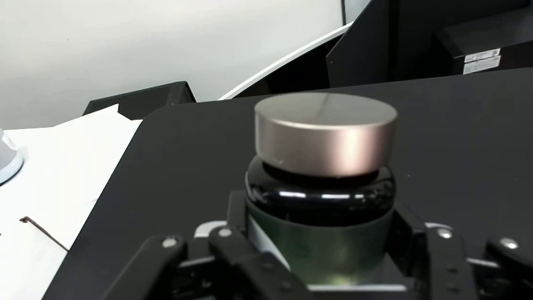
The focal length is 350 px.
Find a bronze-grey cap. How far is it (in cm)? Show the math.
Location: (323, 131)
Edge pixels: (256, 131), (393, 138)
Apparent span = sqrt((393 - 256)**2 + (138 - 131)**2) = 137 px
Physical span ~ 5.0 cm
Depth = focal length * physical span / apparent span = 350 * 5.0 / 137 = 12.8 cm
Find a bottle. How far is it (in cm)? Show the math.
Location: (321, 185)
Edge pixels: (245, 187), (395, 189)
Apparent span = sqrt((395 - 245)**2 + (189 - 187)**2) = 150 px
Physical span ~ 5.7 cm
Depth = focal length * physical span / apparent span = 350 * 5.7 / 150 = 13.3 cm
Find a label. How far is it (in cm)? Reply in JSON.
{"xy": [489, 63], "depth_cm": 109.4}
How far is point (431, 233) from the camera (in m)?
0.124
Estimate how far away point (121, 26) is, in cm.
127.2
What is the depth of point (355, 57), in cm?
105.2
